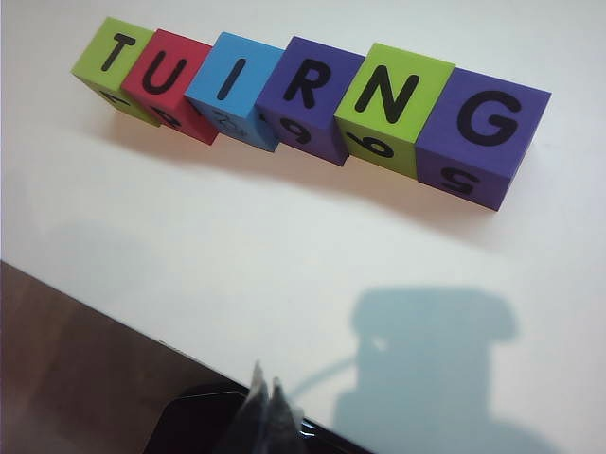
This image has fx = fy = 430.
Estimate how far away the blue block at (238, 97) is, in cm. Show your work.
Real span ≈ 6.6 cm
Endpoints: (226, 134), (257, 42)
Span in pixels = √((257 − 226)² + (134 − 42)²) = 97 px
Depth = focal length × real span / span in pixels = 430 × 6.6 / 97 = 29.3 cm
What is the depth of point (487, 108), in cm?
22.1
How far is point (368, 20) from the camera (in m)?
0.316
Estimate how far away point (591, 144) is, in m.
0.249
